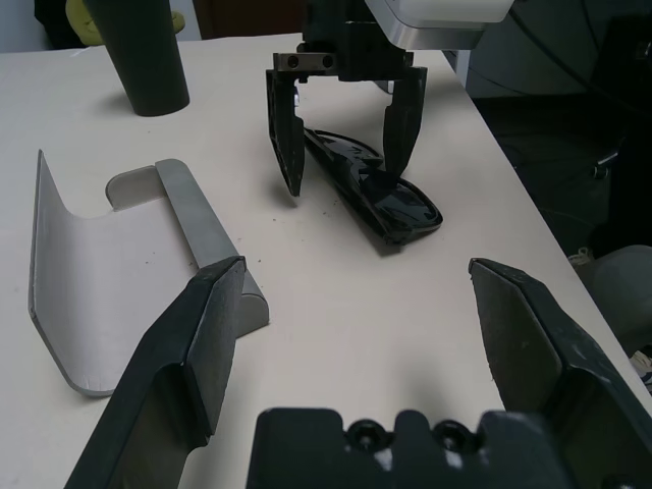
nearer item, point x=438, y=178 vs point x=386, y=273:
point x=386, y=273
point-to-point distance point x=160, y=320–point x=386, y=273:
15cm
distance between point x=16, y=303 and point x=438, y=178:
27cm
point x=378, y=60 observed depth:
22cm
